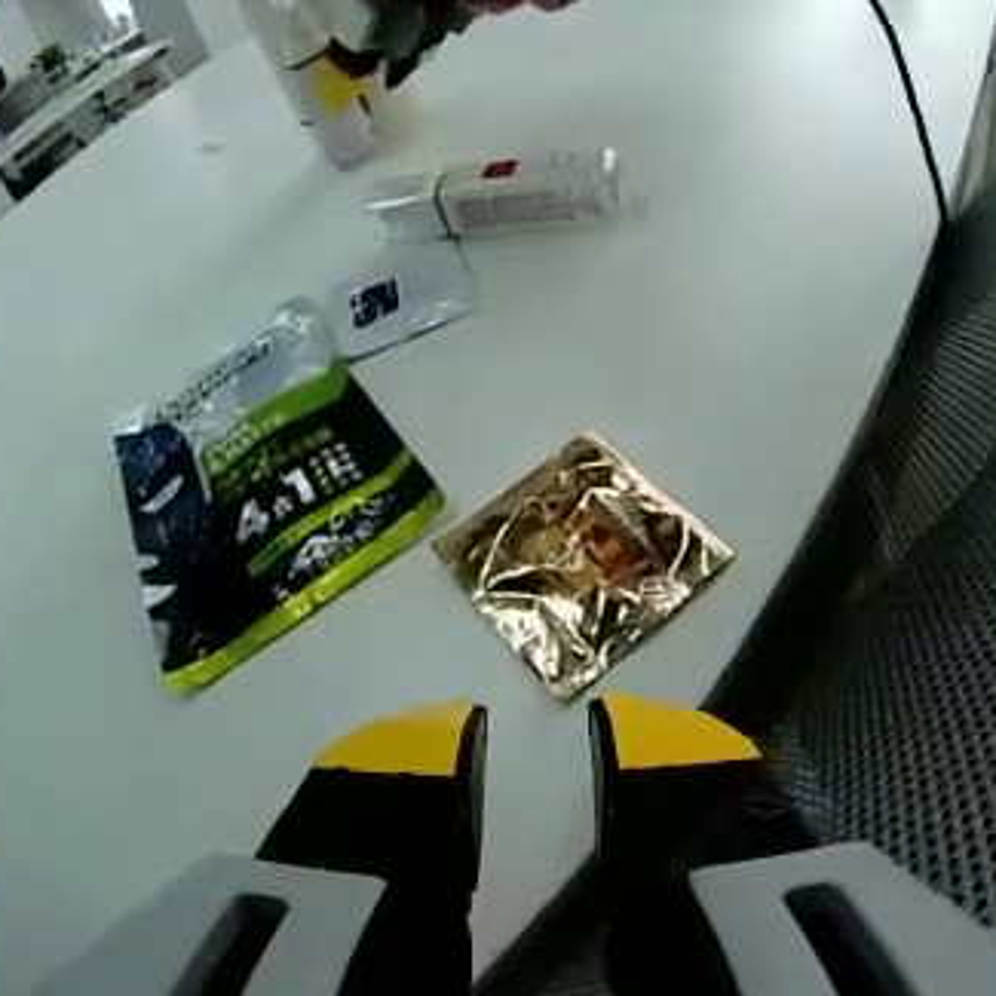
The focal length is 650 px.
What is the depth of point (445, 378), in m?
0.24
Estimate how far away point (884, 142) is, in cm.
28.2
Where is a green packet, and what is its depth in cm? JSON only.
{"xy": [274, 488], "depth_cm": 21.9}
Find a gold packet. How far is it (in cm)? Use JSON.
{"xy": [580, 559], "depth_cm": 17.7}
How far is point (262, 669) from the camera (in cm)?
17.4
